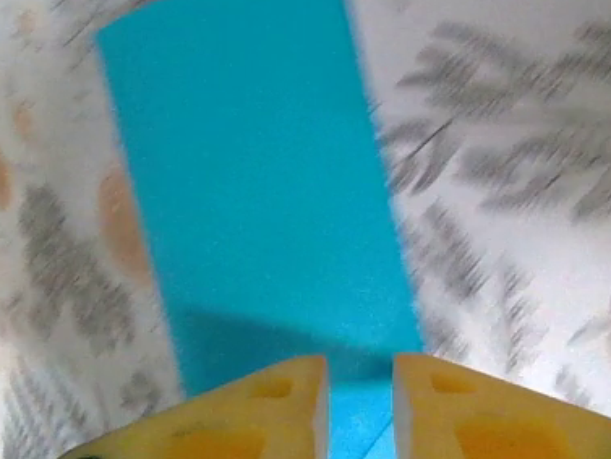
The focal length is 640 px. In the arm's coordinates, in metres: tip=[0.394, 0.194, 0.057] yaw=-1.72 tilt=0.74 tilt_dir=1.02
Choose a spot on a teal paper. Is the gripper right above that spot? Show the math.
Teal paper: at (235, 80)
Spot straight below the gripper: (499, 291)
Offset right in the image: about -0.072 m
Offset up in the image: about 0.040 m
Image right, in the arm's axes = (cos(yaw), sin(yaw)) = (cos(-1.72), sin(-1.72)) = (-0.149, -0.989)
Image up, in the arm's axes = (-sin(yaw), cos(yaw)) = (0.989, -0.149)
Move = offset right * image right + offset up * image up = -0.072 * (-0.149, -0.989) + 0.040 * (0.989, -0.149) = (0.050, 0.065) m
Target = tip + move = (0.394, 0.194) + (0.050, 0.065) = (0.444, 0.259) m
Distance to move = sqrt(0.050^2 + 0.065^2) = 0.082 m
Lined up (within 0.02 m)? 0.082 >= 0.02, so no
